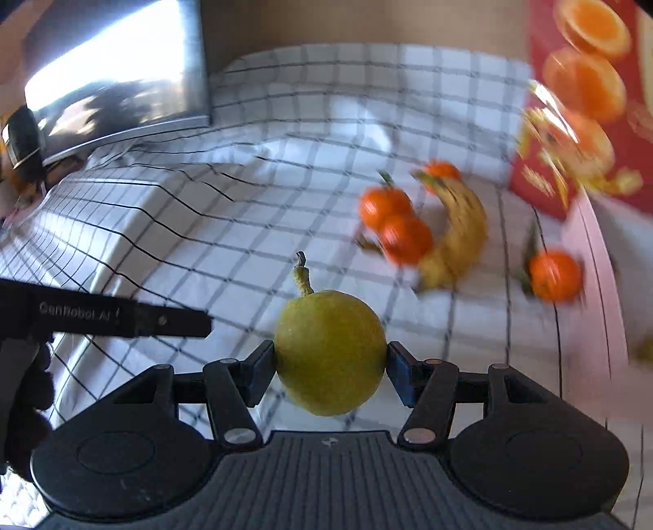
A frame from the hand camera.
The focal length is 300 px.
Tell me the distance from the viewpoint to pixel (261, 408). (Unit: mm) roughly 179 millimeters
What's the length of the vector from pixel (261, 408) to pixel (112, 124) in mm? roughly 531 millimeters
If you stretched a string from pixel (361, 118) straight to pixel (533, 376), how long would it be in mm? roughly 325 millimeters
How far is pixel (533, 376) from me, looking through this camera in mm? roughly 169 millimeters
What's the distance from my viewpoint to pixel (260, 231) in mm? roughly 306 millimeters
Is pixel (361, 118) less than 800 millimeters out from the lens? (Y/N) Y
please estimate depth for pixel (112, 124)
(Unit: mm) roughly 388 millimeters
